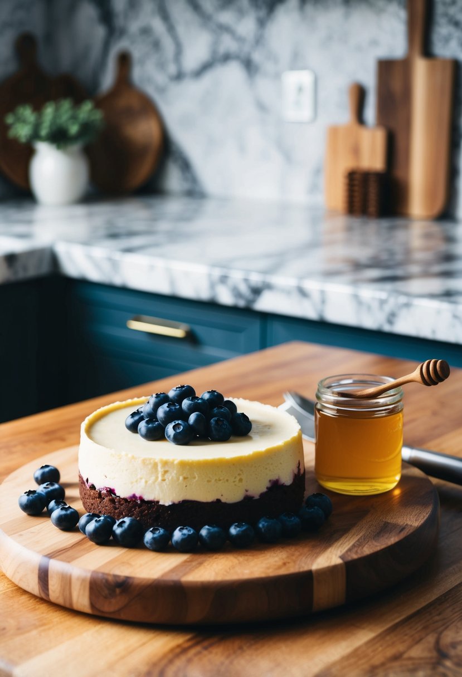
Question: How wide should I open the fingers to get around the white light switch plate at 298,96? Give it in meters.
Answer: 0.061 m.

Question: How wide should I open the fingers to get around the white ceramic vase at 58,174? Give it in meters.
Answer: 0.132 m.

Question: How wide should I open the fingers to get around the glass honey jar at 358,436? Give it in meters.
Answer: 0.067 m.

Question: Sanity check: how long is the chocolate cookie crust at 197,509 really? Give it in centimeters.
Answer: 15.9 cm.

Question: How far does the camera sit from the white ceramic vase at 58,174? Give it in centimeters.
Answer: 265.9 cm.

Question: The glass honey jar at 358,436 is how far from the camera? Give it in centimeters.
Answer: 106.7 cm.

